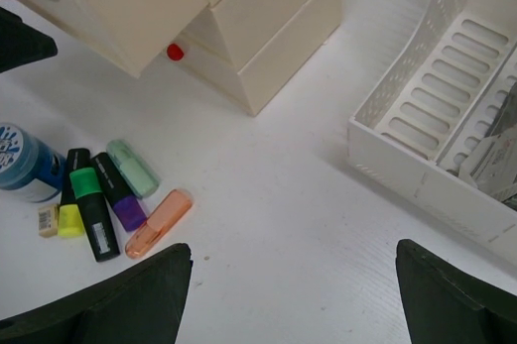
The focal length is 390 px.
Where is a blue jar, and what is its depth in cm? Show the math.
Location: (25, 169)
Edge pixels: (8, 191), (34, 137)
Span in the image = √((34 − 8)² + (191 − 137)²) = 60 px
True span ≈ 6.2 cm
Depth = focal length × true span ÷ span in the image = 390 × 6.2 ÷ 60 = 40.3 cm
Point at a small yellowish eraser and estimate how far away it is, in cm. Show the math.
Location: (48, 213)
Edge pixels: (48, 206), (48, 237)
Span in the image = 237 − 206 = 31 px
True span ≈ 3.4 cm
Depth = focal length × true span ÷ span in the image = 390 × 3.4 ÷ 31 = 42.8 cm
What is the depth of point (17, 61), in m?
0.271
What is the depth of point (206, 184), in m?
0.432
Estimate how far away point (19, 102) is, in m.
0.493
